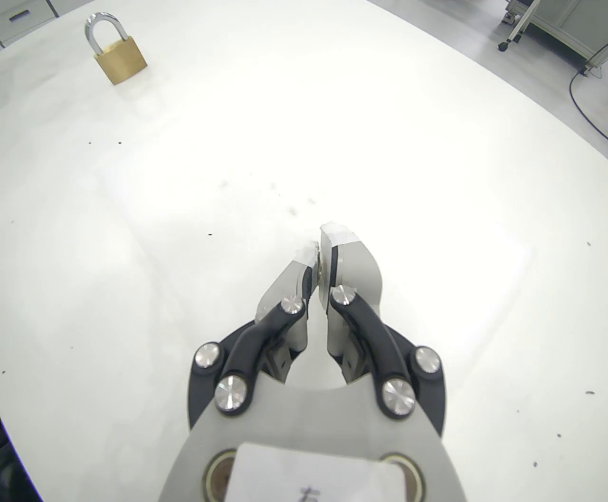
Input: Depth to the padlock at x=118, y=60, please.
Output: 22.5 centimeters
